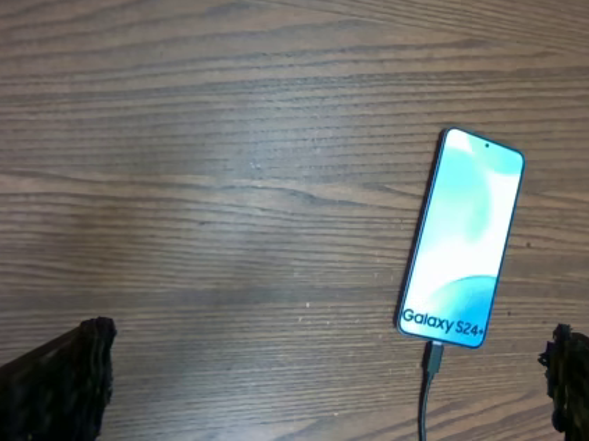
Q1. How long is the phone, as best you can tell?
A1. The overall length of the phone works out to 15.6 cm.

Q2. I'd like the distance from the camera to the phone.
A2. The phone appears at a camera distance of 33.2 cm.

